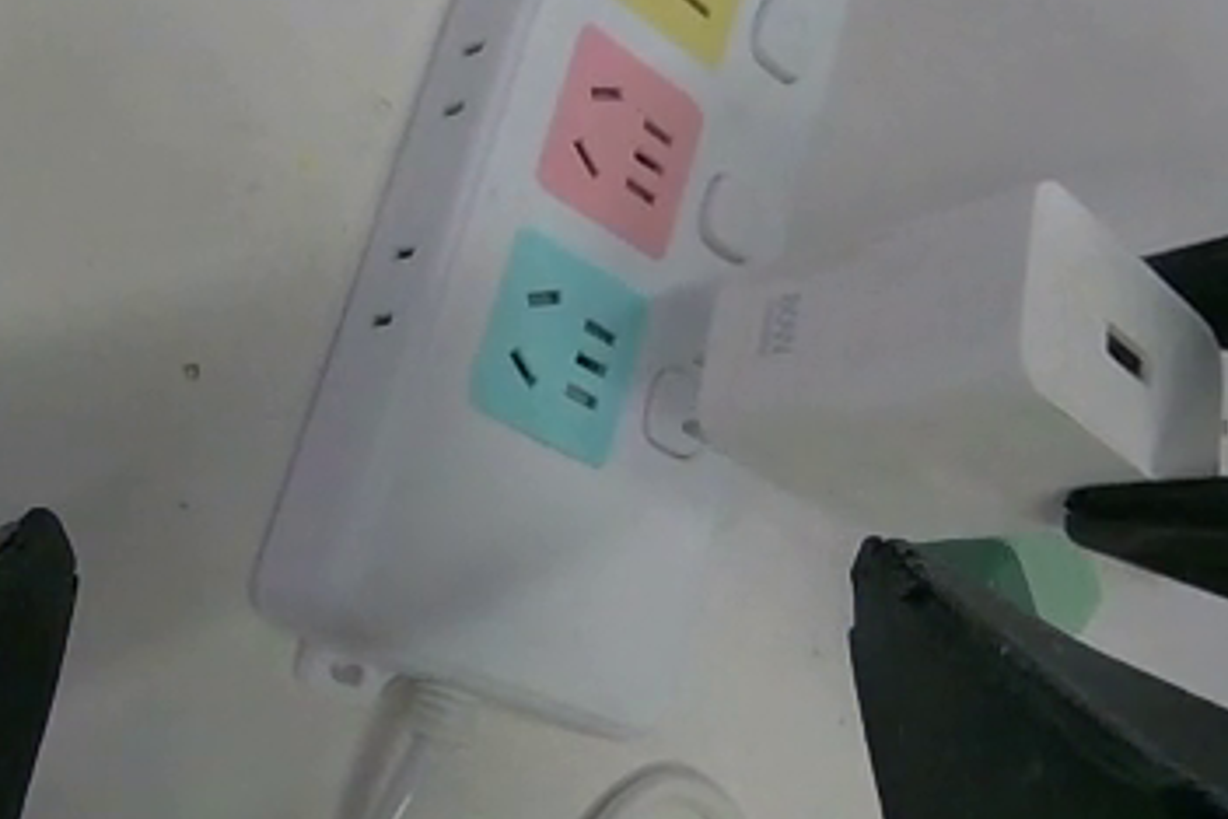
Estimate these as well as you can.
Suppose the white plug at 970,372 is rotated so it points at the white power strip at 495,523. Does it then point right or left in the camera's view? Left
Tearing strips off a print of this image starting at its top, which of the white plug at 970,372 or the white power strip at 495,523 is torn away first? The white plug
Would nudging the white power strip at 495,523 rightward in the camera's view give it more room from the white plug at 970,372? No
